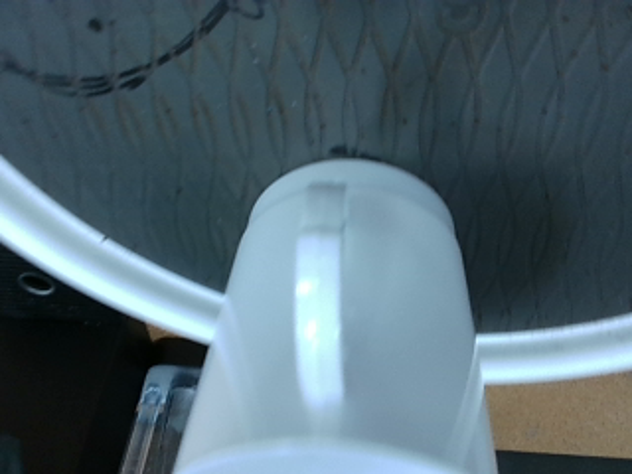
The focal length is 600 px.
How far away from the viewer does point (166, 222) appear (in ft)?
0.619

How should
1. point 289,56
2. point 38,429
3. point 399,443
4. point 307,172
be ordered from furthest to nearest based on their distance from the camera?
point 38,429
point 307,172
point 289,56
point 399,443

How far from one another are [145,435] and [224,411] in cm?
47.2

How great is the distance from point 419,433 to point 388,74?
8.3 centimetres

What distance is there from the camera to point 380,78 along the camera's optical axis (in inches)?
5.79

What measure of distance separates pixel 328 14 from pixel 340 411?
86 millimetres

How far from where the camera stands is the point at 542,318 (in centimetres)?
20.7

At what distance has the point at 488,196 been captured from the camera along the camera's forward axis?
0.561ft

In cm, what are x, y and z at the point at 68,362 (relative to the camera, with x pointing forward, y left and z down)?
(49.5, 21.0, 10.3)

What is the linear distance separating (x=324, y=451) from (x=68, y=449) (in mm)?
411

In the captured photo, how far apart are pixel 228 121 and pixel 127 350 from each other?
41.6cm

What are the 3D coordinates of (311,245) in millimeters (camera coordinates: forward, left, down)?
(100, 3, 2)

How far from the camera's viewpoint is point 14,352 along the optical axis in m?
0.498

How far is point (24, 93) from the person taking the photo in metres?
0.157

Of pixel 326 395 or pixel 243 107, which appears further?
pixel 243 107

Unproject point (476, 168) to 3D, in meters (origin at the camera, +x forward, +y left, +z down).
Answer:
(0.164, -0.041, -0.018)

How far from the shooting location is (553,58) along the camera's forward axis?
14.0cm

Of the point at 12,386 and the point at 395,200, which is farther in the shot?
the point at 12,386

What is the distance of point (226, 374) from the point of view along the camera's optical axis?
0.127 meters

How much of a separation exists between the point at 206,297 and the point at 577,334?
5.06 inches

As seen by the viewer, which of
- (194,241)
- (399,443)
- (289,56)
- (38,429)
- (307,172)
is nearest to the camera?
(399,443)

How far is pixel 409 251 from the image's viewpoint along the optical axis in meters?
0.146

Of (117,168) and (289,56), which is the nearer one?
(289,56)
